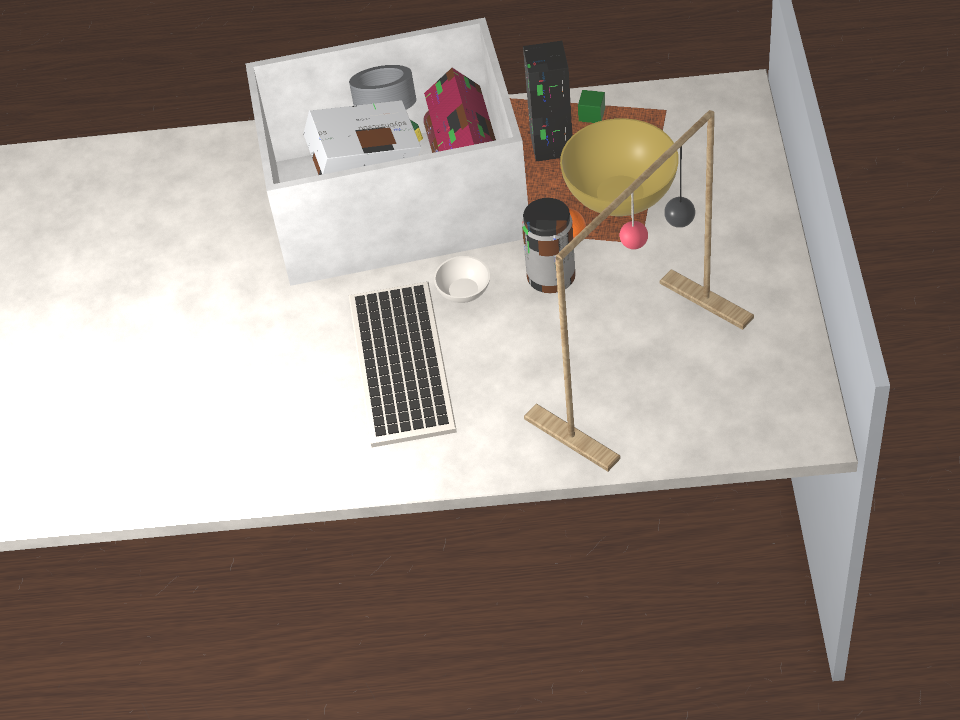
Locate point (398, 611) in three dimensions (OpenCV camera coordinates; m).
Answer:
(-0.148, 0.457, 3.244)

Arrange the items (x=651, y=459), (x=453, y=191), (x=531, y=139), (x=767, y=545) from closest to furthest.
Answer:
(x=651, y=459)
(x=453, y=191)
(x=531, y=139)
(x=767, y=545)

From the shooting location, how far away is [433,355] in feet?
9.06

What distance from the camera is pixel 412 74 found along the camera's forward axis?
298.8 centimetres

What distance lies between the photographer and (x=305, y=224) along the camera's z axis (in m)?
2.80

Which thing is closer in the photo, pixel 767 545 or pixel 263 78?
pixel 263 78

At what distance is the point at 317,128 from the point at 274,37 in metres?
1.59

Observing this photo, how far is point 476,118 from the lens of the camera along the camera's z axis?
2891 millimetres

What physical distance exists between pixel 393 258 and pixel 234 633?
2.646ft

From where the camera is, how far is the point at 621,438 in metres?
2.65

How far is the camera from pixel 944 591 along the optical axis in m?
3.18

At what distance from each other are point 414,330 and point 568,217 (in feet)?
0.98

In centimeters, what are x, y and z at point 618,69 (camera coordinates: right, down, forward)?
(31.8, -66.7, 410.3)

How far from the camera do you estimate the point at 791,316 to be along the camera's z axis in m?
2.77

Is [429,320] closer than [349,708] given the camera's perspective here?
Yes

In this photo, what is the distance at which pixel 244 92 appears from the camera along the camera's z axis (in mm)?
4158

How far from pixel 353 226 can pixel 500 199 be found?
0.24 meters
